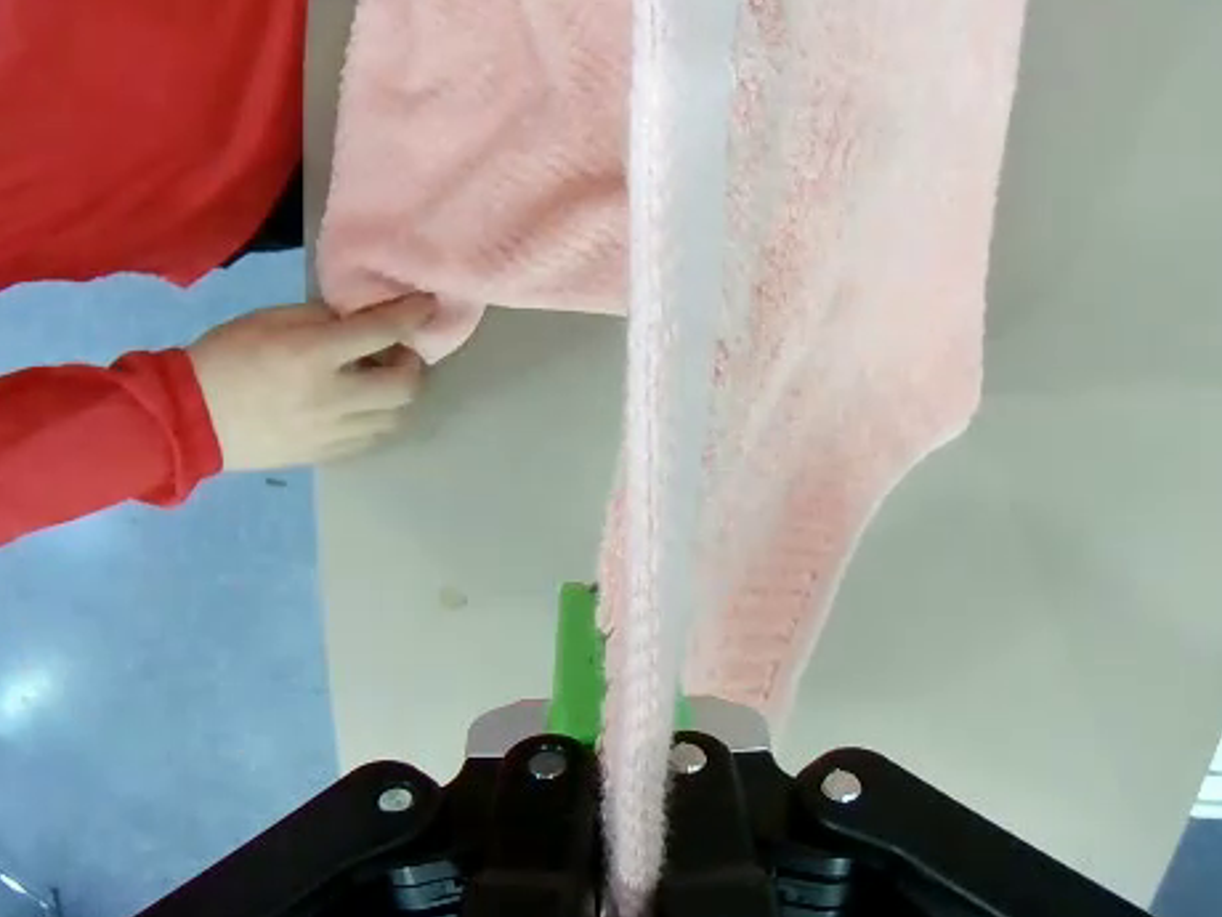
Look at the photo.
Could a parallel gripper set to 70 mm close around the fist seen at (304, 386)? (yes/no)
no
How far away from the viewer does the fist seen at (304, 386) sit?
Along the camera's viewing axis, the fist seen at (304, 386) is 51.3 cm out.
